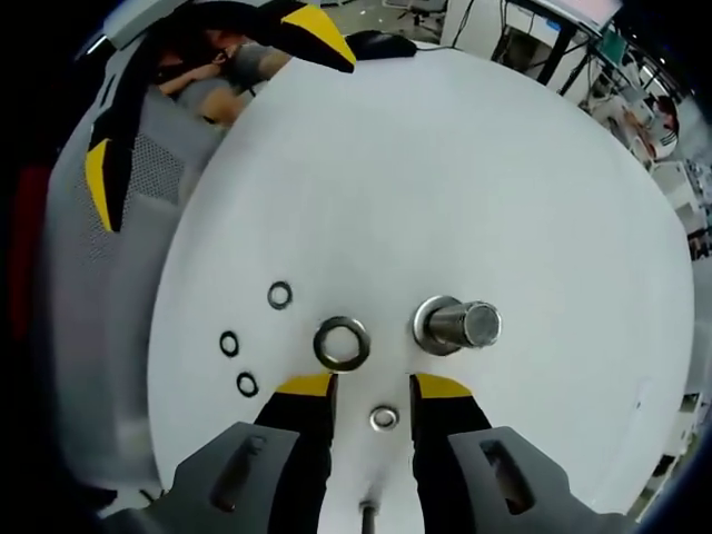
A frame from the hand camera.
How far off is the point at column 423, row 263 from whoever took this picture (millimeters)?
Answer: 153 mm
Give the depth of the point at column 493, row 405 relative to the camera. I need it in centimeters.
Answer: 12.9 cm
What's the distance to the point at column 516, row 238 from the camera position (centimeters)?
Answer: 15.5 cm
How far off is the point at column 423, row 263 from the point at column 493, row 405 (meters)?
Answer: 0.115 m
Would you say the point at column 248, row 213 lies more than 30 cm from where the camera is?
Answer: no
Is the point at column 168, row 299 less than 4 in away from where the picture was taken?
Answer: no
